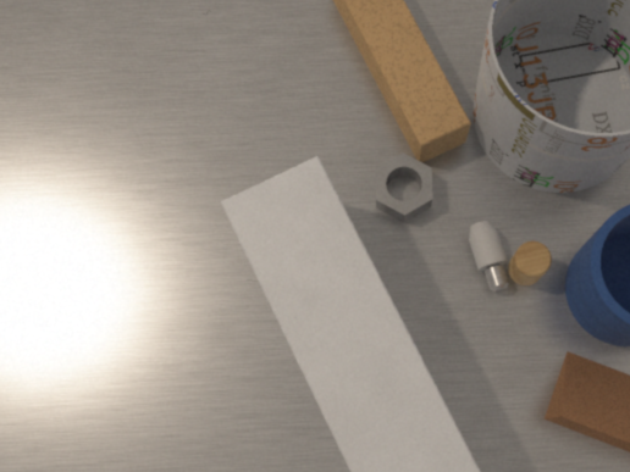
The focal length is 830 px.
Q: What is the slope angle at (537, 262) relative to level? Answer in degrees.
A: 0°
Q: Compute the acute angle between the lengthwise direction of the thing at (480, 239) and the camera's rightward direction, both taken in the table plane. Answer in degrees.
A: 75°
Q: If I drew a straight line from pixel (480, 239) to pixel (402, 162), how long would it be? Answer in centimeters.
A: 6.3 centimetres
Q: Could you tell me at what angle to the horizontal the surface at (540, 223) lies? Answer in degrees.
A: 0°
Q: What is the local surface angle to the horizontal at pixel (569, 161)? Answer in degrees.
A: 88°
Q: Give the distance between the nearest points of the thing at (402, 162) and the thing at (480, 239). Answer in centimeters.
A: 2.6 centimetres
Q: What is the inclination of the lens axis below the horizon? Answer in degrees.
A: 75°
